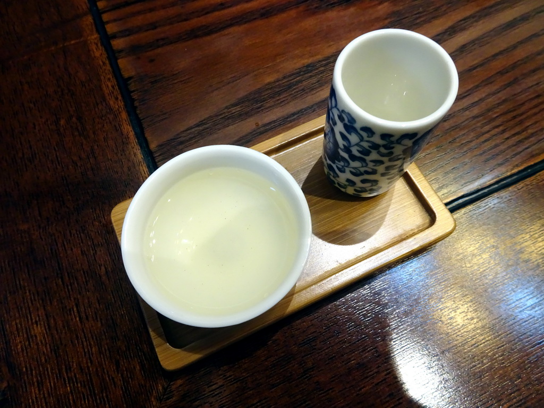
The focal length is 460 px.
**Question:** Quick one: depth of the bamboo tray at (332, 244) (centimeters)? Round it.
**Answer:** Approx. 18 cm

**Question:** What distance is the white ceramic tea bowl at (216, 236) from the camera at (centimeters)? Round it.
**Answer:** Approx. 17 cm

**Question:** what's the real distance the white ceramic tea bowl at (216, 236) to the bamboo tray at (332, 244)
(in centimeters) Round it.
**Answer:** Approx. 4 cm

**Question:** Can you tell me which is farther away, the spot at (382, 205) or the spot at (525, 57)?
**Answer:** The spot at (525, 57)

**Question:** Please report the distance between the lens and the spot at (102, 49). (in centimeters) Round it.
**Answer:** Approx. 21 cm

**Question:** What's the camera's distance to the spot at (102, 169) (centimeters)? Round it.
**Answer:** Approx. 20 cm

**Question:** Not the pixel distance, the real one: how far is the spot at (382, 205) from the spot at (525, 57) (centimeters)? Round it.
**Answer:** Approx. 10 cm

